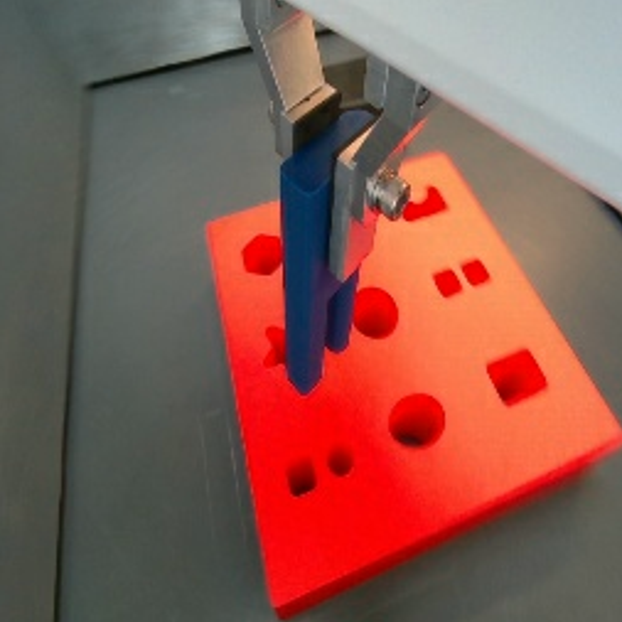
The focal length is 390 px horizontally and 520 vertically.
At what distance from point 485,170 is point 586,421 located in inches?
9.99

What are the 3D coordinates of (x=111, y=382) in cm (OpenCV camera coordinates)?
(-16.7, 4.5, 31.7)

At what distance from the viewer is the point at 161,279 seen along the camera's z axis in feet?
1.21

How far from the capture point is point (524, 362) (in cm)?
27.4

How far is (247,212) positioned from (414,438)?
19.5 centimetres

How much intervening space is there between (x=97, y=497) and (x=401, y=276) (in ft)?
0.85

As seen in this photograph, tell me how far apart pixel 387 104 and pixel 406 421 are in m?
0.20

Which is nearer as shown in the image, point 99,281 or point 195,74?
point 99,281

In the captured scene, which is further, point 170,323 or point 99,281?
point 99,281

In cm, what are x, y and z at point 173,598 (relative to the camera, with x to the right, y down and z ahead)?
(-8.9, 14.0, 24.5)

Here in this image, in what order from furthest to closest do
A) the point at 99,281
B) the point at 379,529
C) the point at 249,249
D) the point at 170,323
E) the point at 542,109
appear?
the point at 99,281 > the point at 170,323 > the point at 249,249 > the point at 379,529 > the point at 542,109

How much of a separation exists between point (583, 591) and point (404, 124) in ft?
0.88

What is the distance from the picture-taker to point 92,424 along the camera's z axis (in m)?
0.30

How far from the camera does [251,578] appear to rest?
25.1cm

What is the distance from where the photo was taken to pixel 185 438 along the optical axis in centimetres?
29.5

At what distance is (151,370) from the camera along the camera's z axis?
322mm

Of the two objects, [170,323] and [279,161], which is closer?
[170,323]

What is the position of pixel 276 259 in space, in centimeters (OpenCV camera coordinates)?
(-3.0, -3.4, 33.5)

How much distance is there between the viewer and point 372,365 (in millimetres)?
266

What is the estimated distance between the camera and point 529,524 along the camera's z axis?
0.868 feet

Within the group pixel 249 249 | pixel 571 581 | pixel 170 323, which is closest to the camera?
pixel 571 581

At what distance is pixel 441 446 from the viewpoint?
0.24 m

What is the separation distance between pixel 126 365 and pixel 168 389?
0.144ft
